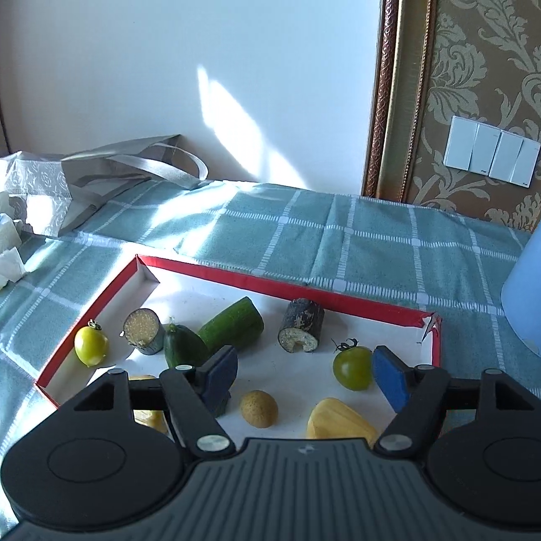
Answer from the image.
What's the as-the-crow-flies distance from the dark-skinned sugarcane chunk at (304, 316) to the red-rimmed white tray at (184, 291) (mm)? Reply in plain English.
The segment joining the dark-skinned sugarcane chunk at (304, 316) and the red-rimmed white tray at (184, 291) has a length of 141 millimetres.
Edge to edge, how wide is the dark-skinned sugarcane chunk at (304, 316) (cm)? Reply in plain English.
The estimated width of the dark-skinned sugarcane chunk at (304, 316) is 3.2 centimetres.
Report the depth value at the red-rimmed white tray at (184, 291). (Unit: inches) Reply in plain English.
Along the camera's viewing axis, the red-rimmed white tray at (184, 291) is 12.3 inches out.
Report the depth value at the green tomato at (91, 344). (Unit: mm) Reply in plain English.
The camera sees the green tomato at (91, 344) at a depth of 226 millimetres.
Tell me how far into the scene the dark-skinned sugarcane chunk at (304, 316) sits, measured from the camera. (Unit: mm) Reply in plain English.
From where the picture was taken, the dark-skinned sugarcane chunk at (304, 316) is about 253 millimetres away.
